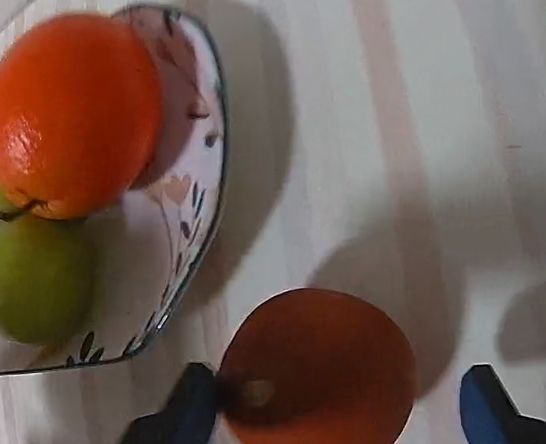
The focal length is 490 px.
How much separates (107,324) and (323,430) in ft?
0.388

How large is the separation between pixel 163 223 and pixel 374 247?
0.086m

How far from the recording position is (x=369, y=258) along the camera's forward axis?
158 mm

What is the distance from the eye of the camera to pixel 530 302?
12.9 centimetres

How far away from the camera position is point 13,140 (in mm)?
151

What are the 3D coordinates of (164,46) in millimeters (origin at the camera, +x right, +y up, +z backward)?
(-48, 75, -197)

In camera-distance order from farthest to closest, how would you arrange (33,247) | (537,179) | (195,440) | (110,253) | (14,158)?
(110,253)
(33,247)
(14,158)
(537,179)
(195,440)

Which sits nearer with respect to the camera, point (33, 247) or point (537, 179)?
point (537, 179)

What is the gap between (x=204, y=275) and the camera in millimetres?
190

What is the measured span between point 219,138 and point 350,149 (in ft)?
0.148

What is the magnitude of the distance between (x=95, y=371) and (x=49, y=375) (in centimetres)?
4.4

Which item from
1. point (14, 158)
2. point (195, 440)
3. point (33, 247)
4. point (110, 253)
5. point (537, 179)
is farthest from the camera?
point (110, 253)

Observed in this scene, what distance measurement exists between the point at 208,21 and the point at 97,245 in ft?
0.374

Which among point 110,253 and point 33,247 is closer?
point 33,247

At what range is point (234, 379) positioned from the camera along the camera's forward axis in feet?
0.389

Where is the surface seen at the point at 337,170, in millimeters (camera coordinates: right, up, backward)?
(22, 18, -168)

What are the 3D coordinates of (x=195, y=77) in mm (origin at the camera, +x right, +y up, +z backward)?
(-32, 57, -187)

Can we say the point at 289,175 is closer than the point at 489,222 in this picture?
No

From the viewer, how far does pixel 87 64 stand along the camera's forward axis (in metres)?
0.153

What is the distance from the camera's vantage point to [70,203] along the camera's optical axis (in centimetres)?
16.6

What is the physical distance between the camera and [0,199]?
0.212m

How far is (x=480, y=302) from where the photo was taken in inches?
5.40

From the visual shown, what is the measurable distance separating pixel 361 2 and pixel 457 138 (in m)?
0.069
